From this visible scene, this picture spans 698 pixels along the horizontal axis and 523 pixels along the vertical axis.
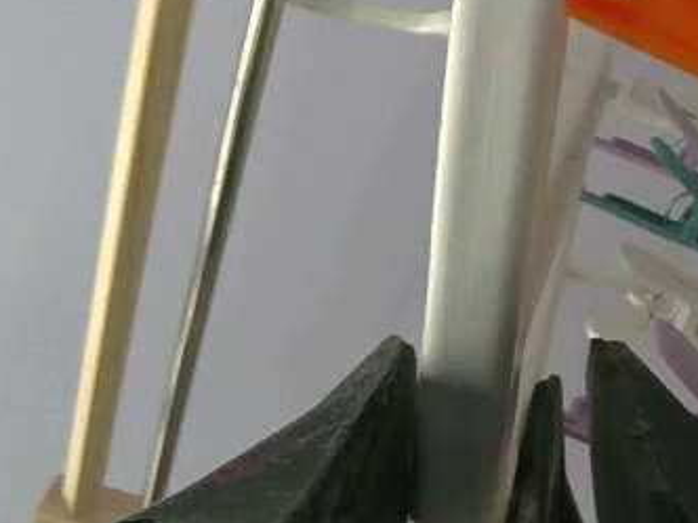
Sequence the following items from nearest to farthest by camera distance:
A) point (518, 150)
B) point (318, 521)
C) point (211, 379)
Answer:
point (318, 521)
point (518, 150)
point (211, 379)

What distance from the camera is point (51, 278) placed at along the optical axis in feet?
2.029

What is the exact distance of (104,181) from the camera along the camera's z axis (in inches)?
23.59

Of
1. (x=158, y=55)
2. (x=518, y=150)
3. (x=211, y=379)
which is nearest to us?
(x=518, y=150)

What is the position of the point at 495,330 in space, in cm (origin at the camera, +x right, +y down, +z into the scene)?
(2.0, 0.9, 12.0)

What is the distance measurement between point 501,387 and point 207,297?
263 millimetres

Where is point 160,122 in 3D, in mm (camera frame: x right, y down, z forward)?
(-62, -48, 328)

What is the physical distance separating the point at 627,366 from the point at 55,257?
54.0cm

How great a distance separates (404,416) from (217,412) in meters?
0.510

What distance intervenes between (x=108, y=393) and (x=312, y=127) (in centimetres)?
22.9

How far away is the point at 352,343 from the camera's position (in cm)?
60.5

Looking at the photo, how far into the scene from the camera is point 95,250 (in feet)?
2.006

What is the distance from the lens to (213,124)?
0.580 m

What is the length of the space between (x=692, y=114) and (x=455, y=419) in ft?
1.534

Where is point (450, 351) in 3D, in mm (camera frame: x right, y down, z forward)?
(14, 12, 123)

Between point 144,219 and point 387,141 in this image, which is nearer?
point 144,219

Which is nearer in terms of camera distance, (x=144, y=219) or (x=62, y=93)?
(x=144, y=219)

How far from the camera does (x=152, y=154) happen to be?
1.097 feet

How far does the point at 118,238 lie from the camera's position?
349 millimetres

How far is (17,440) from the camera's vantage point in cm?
64.8

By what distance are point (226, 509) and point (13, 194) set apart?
0.561 m

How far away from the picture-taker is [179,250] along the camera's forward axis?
60.1 centimetres

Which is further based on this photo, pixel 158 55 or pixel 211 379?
pixel 211 379
